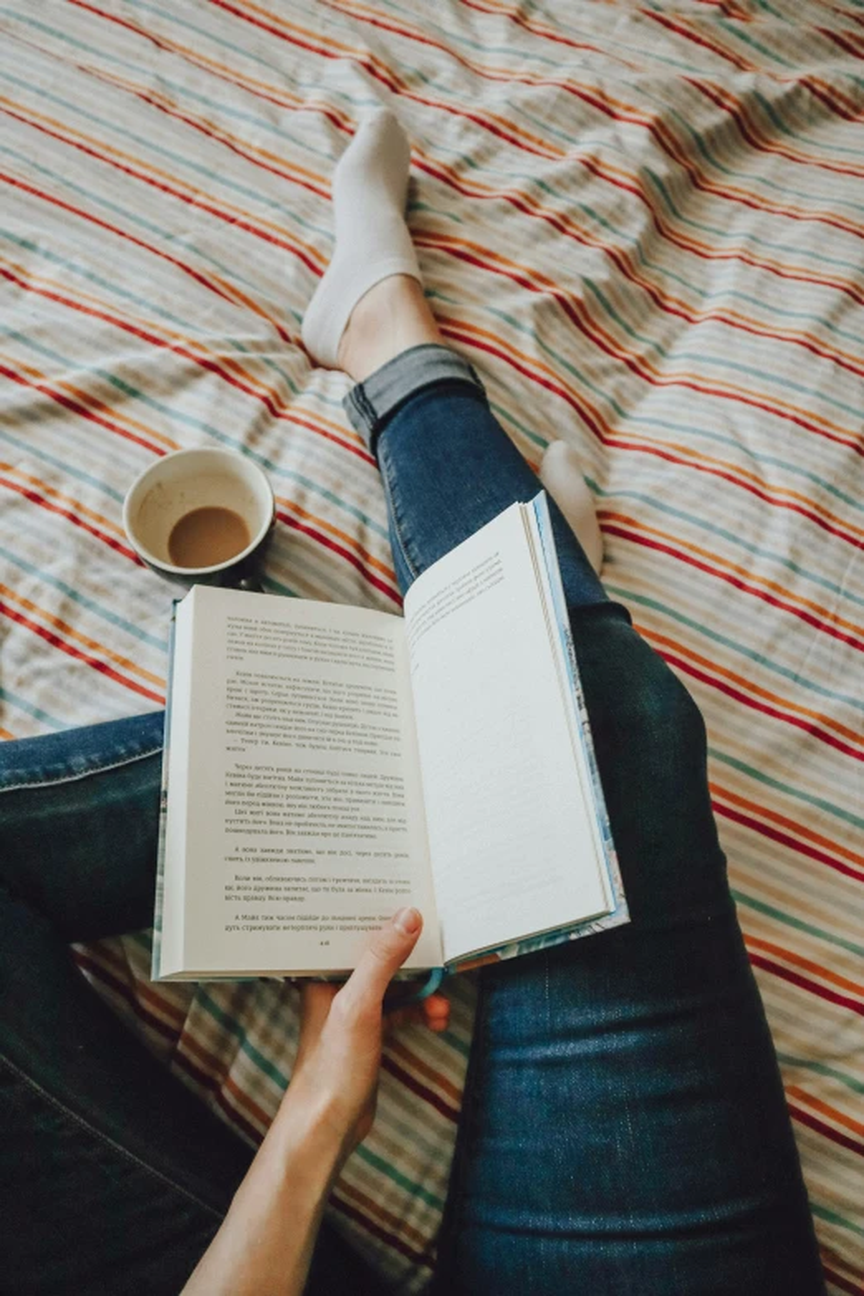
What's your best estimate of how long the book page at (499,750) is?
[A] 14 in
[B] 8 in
[B]
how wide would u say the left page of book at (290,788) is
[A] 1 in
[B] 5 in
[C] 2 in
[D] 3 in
[B]
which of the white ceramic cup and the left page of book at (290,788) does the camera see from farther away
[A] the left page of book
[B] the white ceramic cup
[B]
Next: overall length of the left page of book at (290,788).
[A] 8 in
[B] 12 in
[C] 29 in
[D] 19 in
[A]
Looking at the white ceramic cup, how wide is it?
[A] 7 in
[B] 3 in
[B]
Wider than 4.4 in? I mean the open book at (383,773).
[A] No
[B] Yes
[B]
